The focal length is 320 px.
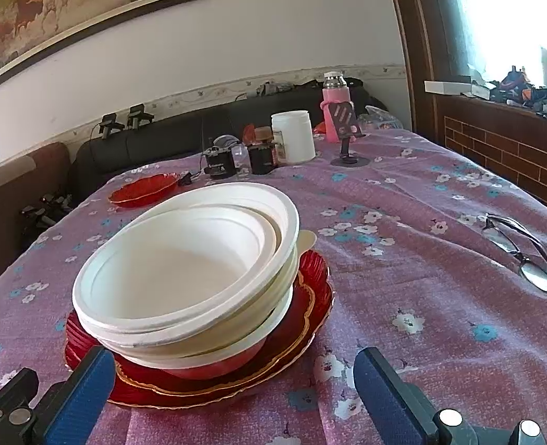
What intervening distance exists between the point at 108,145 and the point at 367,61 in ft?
5.513

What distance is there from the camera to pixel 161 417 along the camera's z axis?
0.534ft

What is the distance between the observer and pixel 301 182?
559 millimetres

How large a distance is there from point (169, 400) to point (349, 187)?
405 millimetres

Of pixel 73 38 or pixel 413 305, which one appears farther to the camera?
pixel 73 38

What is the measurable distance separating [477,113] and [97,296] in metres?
1.420

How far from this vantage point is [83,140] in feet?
5.961

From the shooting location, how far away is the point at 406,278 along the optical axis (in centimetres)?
27.9

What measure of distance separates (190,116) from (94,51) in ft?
2.699

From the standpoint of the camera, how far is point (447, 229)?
0.340 meters

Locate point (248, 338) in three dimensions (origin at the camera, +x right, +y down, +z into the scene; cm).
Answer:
(-1.2, 6.0, 16.0)

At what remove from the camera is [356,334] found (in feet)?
0.735

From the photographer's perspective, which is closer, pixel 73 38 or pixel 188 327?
pixel 188 327

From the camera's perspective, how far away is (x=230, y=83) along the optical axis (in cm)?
182.2

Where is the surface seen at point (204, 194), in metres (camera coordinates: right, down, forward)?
(-0.055, -0.023, 0.250)

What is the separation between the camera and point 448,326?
0.696ft

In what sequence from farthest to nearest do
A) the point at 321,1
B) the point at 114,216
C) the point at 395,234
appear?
the point at 321,1, the point at 114,216, the point at 395,234

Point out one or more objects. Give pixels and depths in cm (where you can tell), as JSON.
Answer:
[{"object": "lone red plate", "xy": [145, 189]}, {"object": "pink bottle", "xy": [333, 103]}, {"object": "white jar", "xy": [292, 137], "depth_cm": 66.4}, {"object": "phone stand", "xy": [345, 154], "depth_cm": 66.2}]
